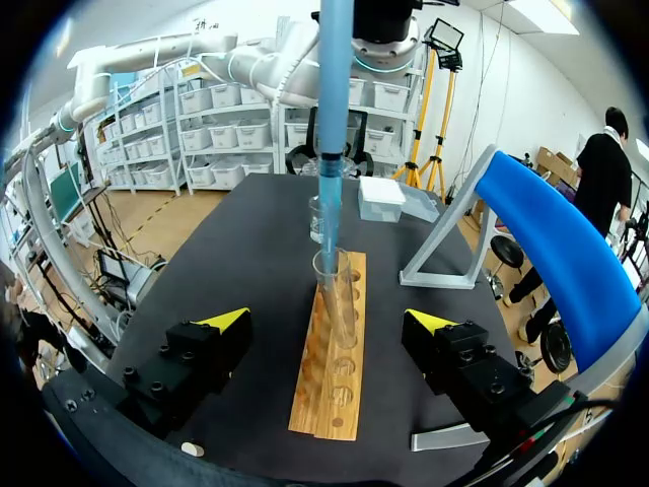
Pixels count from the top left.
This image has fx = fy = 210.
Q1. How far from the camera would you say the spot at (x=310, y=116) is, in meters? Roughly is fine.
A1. 1.39 m

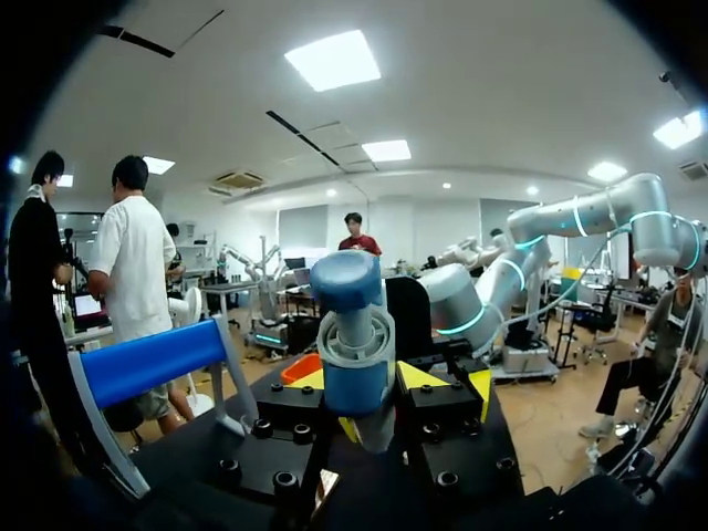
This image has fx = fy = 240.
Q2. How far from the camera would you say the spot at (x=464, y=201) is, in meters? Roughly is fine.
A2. 4.79 m

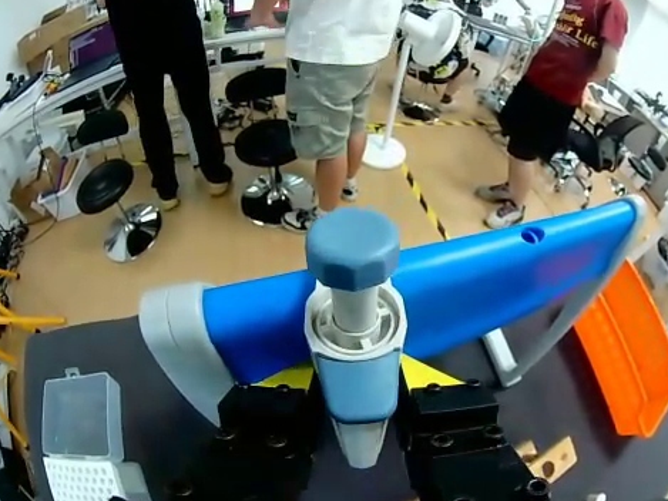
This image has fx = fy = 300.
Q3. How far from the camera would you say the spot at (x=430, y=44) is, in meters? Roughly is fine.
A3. 1.09 m

